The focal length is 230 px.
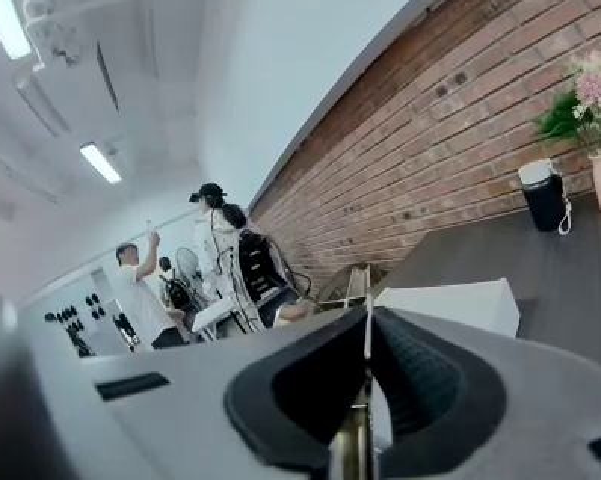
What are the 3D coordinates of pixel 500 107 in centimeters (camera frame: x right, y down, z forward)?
(50.3, -33.3, 37.0)

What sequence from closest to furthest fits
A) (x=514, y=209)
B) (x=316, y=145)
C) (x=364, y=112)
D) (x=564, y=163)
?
(x=564, y=163) → (x=514, y=209) → (x=364, y=112) → (x=316, y=145)

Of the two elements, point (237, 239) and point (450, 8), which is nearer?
point (450, 8)

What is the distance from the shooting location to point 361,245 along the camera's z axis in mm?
1251

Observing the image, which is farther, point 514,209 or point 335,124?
point 335,124

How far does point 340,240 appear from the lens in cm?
142.8

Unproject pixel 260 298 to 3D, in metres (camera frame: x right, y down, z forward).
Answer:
(-0.243, 0.347, 1.420)

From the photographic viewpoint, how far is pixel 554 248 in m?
0.27

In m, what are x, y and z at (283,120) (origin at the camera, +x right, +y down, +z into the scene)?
(-0.112, -0.597, 1.076)

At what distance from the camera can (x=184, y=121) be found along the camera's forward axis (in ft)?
10.02

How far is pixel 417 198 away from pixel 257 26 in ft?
3.84

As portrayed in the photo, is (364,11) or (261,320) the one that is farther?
(261,320)

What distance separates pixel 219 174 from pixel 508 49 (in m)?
3.27

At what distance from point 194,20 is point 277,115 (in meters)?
1.57

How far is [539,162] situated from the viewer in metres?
0.28

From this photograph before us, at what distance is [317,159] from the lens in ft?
3.94

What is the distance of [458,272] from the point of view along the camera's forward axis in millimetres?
450

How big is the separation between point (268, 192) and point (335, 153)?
117.8 cm

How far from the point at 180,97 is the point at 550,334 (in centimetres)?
350.1

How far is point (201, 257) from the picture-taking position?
145.6 cm

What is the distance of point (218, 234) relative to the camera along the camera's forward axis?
141.6 cm

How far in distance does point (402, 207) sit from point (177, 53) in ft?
8.42

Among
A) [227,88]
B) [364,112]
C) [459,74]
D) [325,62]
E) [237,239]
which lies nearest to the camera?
[459,74]
